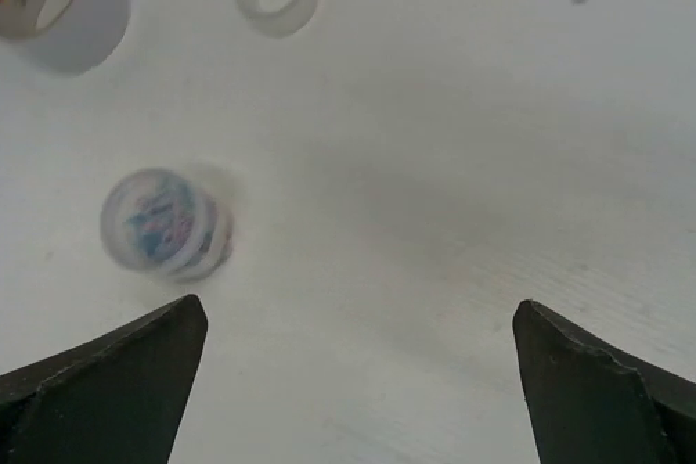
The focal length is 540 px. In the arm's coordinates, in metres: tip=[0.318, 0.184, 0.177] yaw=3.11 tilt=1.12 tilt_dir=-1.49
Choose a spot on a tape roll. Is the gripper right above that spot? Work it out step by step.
Tape roll: pixel (62, 29)
Going straight down, the gripper lands at: (432, 343)
Gap right in the picture ≈ -0.231 m
Gap up in the picture ≈ 0.196 m
Picture right, in the arm's axes = (cos(yaw), sin(yaw)) = (cos(3.11), sin(3.11)) = (-1.000, 0.032)
Picture up, in the arm's axes = (-sin(yaw), cos(yaw)) = (-0.032, -1.000)
Move = gap right × picture right + gap up × picture up = -0.231 × (-1.000, 0.032) + 0.196 × (-0.032, -1.000) = (0.225, -0.203) m
Goal = tip + move = (0.318, 0.184) + (0.225, -0.203) = (0.543, -0.019) m
Length of the move = √(0.225² + (-0.203)²) = 0.303 m
Lined up (within 0.02 m)? 0.303 ≥ 0.02, so no
